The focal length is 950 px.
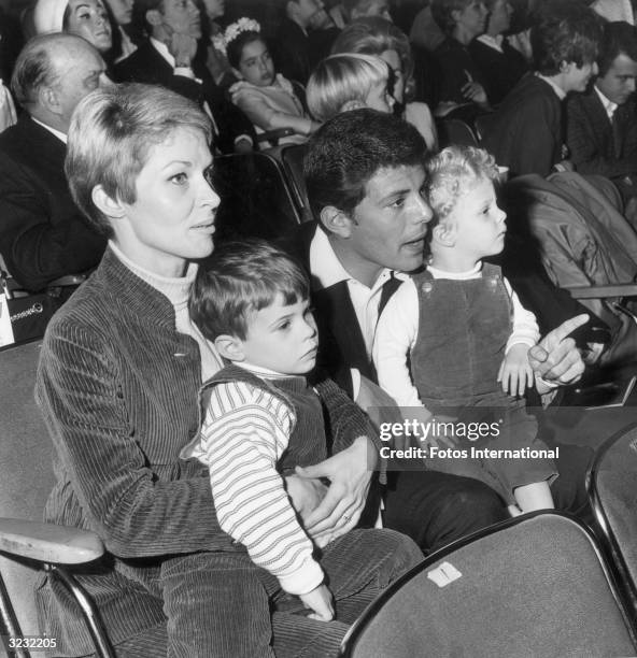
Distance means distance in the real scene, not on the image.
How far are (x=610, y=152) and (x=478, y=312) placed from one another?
1.93 m

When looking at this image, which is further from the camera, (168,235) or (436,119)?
(436,119)

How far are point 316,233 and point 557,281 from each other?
0.87 m

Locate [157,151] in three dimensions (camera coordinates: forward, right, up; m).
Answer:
(1.29, -0.22, 0.24)

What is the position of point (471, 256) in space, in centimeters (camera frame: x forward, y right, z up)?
(170, 27, 13)

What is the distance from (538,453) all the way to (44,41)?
1.37m

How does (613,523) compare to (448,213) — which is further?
(448,213)

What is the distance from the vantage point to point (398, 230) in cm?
167

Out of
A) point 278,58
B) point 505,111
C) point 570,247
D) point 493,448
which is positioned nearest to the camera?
point 493,448

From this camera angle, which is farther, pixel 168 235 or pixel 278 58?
pixel 278 58

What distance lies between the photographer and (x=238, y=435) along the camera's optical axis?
1.21 metres

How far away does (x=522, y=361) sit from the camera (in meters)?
1.65

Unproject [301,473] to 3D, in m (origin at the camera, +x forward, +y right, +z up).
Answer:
(1.30, -0.02, -0.20)

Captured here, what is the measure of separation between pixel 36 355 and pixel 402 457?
2.05ft

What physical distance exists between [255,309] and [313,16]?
2490 mm

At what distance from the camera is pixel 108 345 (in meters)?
1.25

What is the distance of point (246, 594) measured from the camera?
1190 mm

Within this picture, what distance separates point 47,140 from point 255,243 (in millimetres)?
943

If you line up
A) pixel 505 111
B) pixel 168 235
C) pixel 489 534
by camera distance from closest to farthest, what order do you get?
pixel 489 534
pixel 168 235
pixel 505 111

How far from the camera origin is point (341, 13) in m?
3.71

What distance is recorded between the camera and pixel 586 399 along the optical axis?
6.71 feet

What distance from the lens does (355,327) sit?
5.62 ft

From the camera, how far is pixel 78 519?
1.31 m
